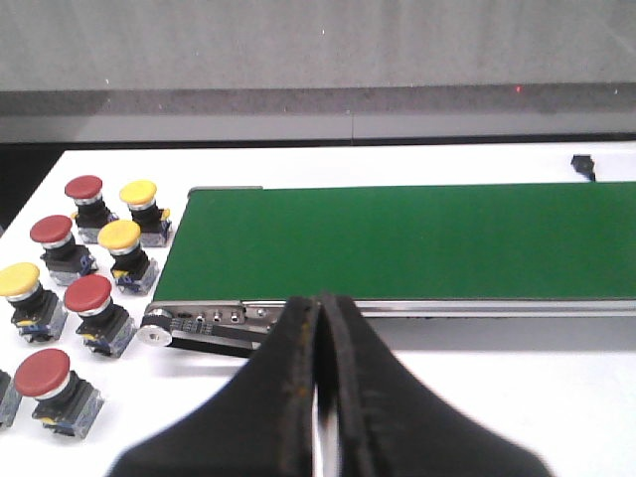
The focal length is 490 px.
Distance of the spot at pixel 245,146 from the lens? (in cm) 70.1
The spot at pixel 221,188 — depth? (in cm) 51.4
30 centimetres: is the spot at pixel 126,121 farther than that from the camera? Yes.
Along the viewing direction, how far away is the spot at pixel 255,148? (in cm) 70.0
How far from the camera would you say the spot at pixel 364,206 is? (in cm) 48.5
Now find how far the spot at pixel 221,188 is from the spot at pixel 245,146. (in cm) 20.0
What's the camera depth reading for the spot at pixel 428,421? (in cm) 6.7
